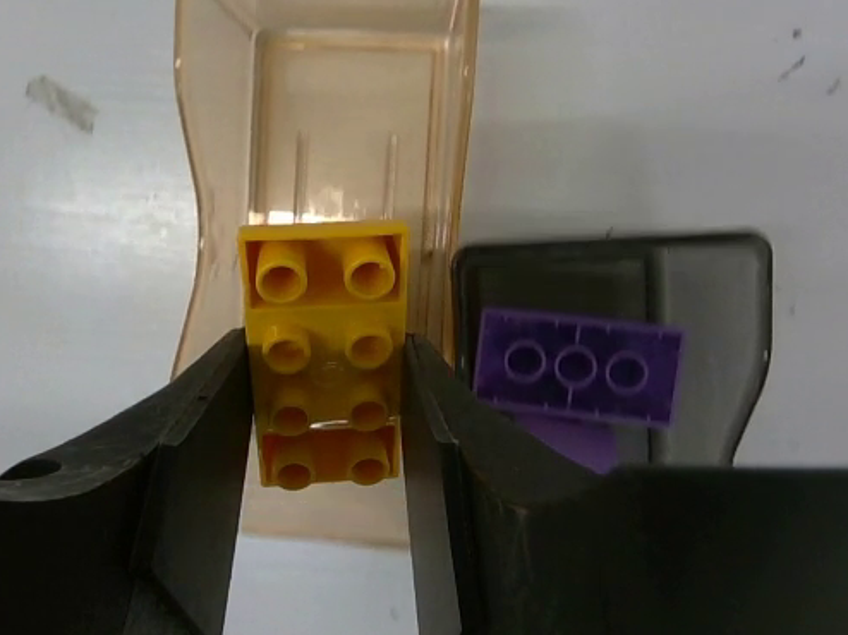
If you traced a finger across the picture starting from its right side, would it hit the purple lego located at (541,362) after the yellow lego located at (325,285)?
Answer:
no
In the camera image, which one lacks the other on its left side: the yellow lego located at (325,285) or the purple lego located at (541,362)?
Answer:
the yellow lego
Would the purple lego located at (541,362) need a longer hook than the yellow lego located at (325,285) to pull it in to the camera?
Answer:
yes
